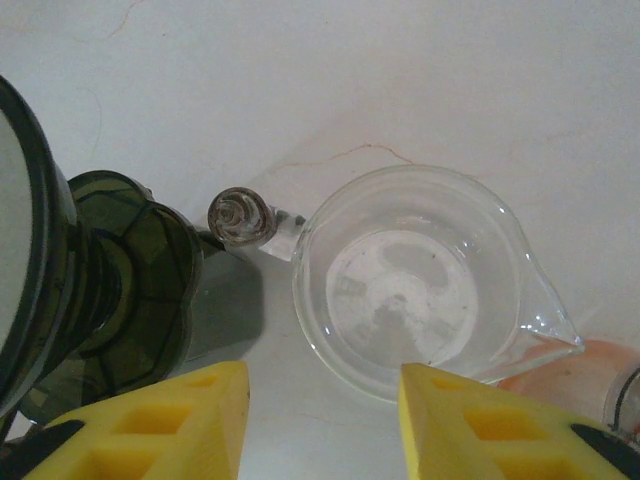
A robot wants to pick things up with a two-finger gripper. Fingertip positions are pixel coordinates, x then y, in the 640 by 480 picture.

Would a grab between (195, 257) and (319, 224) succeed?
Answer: Yes

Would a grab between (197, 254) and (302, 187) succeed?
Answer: Yes

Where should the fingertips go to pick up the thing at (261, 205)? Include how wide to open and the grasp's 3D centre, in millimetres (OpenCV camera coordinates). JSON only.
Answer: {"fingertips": [[224, 267], [283, 190]], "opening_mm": 49, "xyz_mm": [-32, -6, 200]}

